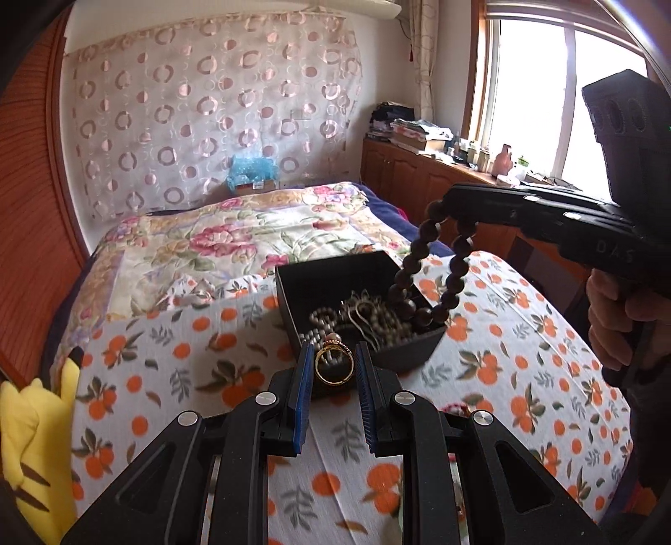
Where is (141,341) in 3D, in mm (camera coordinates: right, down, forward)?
(-223, 64, 231)

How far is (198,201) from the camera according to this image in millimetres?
1722

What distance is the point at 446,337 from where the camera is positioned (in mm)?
275

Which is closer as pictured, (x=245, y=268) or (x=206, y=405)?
(x=206, y=405)

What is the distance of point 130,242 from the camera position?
33.90 inches

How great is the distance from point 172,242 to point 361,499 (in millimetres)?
1122

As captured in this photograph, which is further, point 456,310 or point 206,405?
point 456,310

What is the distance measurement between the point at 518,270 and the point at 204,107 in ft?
7.75

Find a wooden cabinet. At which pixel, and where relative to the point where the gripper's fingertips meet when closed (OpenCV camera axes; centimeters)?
[411, 180], offset (54.8, -78.1, 155.3)

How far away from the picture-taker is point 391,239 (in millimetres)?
1028

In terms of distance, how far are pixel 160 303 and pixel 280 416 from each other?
26.23 inches

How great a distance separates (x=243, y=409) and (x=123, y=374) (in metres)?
0.24

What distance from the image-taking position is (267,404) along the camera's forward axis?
0.07m

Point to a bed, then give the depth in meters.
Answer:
[168,369], 0.212 meters

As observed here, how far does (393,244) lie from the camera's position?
986 millimetres

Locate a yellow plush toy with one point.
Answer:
[34, 436]

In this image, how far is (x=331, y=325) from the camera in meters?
0.26

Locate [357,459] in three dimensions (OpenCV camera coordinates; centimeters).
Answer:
(1.8, 13.8, 17.0)

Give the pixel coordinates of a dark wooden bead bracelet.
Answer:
(428, 277)

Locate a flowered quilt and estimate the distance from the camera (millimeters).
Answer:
(235, 239), 958 millimeters

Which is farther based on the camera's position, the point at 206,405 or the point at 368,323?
the point at 368,323

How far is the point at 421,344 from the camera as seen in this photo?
20.9cm

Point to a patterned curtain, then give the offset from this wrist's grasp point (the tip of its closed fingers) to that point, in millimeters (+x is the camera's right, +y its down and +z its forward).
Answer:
(210,109), offset (-877, -1272, 1218)
